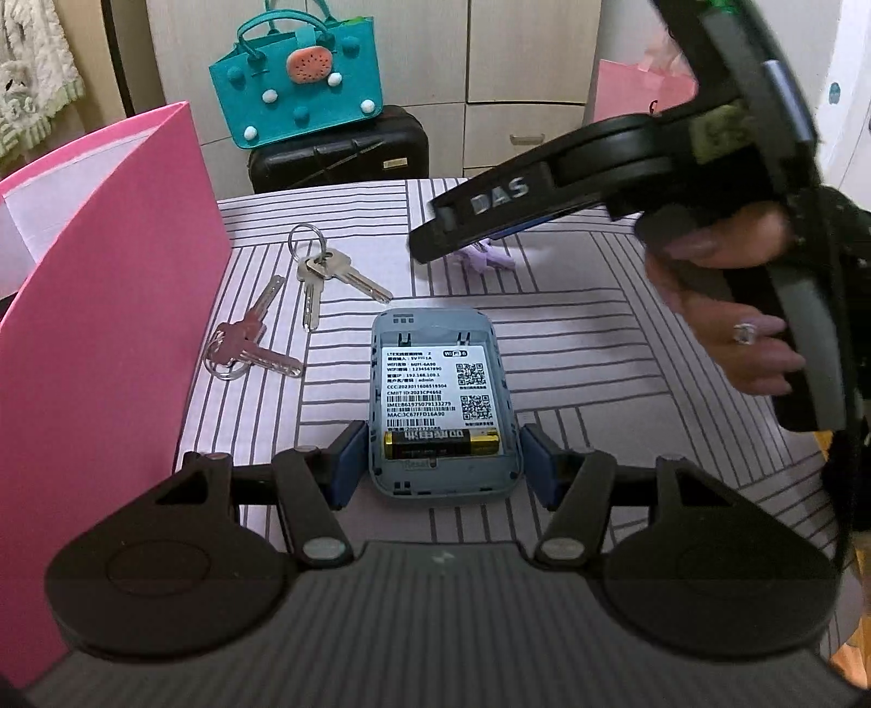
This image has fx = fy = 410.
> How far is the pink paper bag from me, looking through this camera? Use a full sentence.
The pink paper bag appears at a camera distance of 25.8 inches.
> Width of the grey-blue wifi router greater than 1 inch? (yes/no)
yes
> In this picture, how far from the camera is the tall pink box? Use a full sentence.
The depth of the tall pink box is 4.5 inches.
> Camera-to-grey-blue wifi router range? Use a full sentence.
The distance from the camera to the grey-blue wifi router is 6.4 inches.
